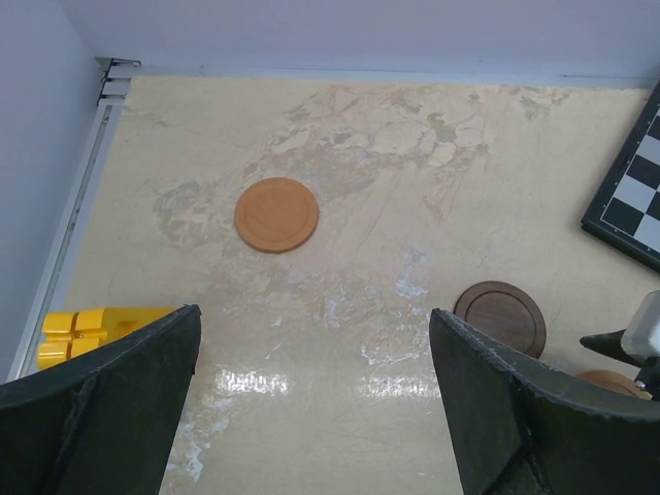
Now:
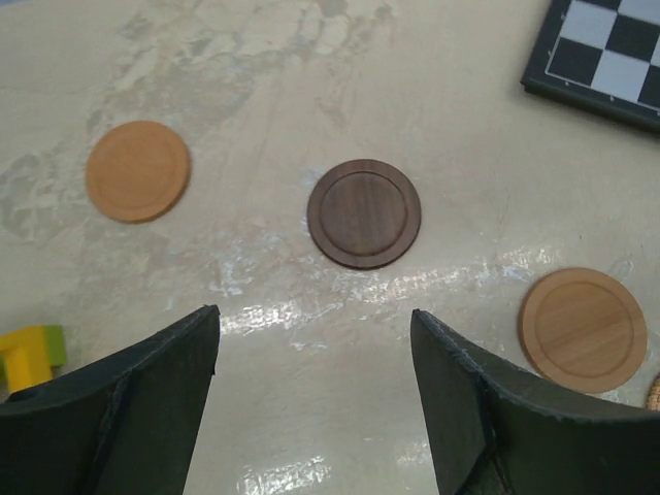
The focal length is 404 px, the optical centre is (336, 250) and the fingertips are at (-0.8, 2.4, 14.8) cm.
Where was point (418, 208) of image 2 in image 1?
[488, 294]
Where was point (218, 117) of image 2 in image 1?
[345, 190]
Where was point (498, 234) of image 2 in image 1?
[550, 330]
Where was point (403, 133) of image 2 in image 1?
[486, 237]
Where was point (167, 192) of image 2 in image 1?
[297, 235]
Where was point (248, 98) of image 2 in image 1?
[371, 182]
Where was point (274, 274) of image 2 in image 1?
[368, 319]
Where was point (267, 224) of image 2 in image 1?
[370, 278]
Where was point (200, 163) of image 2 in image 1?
[325, 220]
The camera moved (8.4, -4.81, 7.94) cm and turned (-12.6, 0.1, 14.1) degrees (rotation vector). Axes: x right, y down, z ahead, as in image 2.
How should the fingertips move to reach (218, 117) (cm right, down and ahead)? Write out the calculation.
Match in image 1: (345, 190)
Lens distortion: small
With the camera's turn undone = (345, 190) rotated by (12.6, -0.1, -14.1) degrees = (318, 95)
Disparity in x = 318 - 218 = 100 px
Pixels from centre = 318 - 336 = -18 px
Depth = (focal length · move right - pixels from centre · move ahead) / disparity = (404 · 8.4 - (-18) · 7.94) / 100 = (3393.6 - (-142.92)) / 100 = 3536.52 / 100 = 35.4 cm
Right of the camera ≈ -10.4 cm
Down from the camera ≈ -11.8 cm
From the fingertips = (right, down, depth) - fingertips = (-10.4, -11.8, 35.4) - (-0.8, 2.4, 14.8) = (-9.6, -14.2, 20.6) cm
If I closed now, would that point be between the fingertips? no
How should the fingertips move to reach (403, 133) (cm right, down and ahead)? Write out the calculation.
Match in image 1: (486, 237)
Lens distortion: small
With the camera's turn undone = (486, 237) rotated by (12.6, -0.1, -14.1) degrees = (472, 109)
Disparity in x = 472 - 403 = 69 px
Pixels from centre = 472 - 336 = 136 px
Depth = (focal length · move right - pixels from centre · move ahead) / disparity = (404 · 8.4 - 136 · 7.94) / 69 = (3393.6 - 1079.84) / 69 = 2313.76 / 69 = 33.5 cm
Right of the camera = (x - centre x) · depth / focal length = (403 - 336) · 33.5 / 404 = 5.6 cm
Down from the camera = (y - centre y) · depth / focal length = (133 - 250) · 33.5 / 404 = -9.7 cm
From the fingertips = (right, down, depth) - fingertips = (5.6, -9.7, 33.5) - (-0.8, 2.4, 14.8) = (6.4, -12.1, 18.7) cm
If I closed now, would that point be between the fingertips? no
